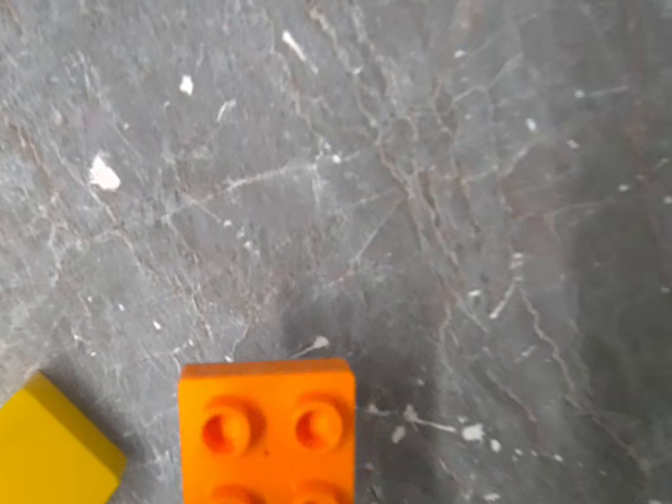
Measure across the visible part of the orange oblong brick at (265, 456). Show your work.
Actual size ≈ 3.1 cm
Edges: (181, 460), (354, 452)
Apparent size = √((354 − 181)² + (460 − 452)²) = 173 px
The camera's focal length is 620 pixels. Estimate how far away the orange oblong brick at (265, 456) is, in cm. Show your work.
Depth = focal length × actual size / apparent size = 620 × 3.1 / 173 = 11.1 cm
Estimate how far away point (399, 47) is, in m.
0.143
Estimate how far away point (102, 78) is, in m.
0.140
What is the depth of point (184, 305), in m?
0.153
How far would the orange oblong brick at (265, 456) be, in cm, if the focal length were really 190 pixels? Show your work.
Depth = focal length × actual size / apparent size = 190 × 3.1 / 173 = 3.4 cm
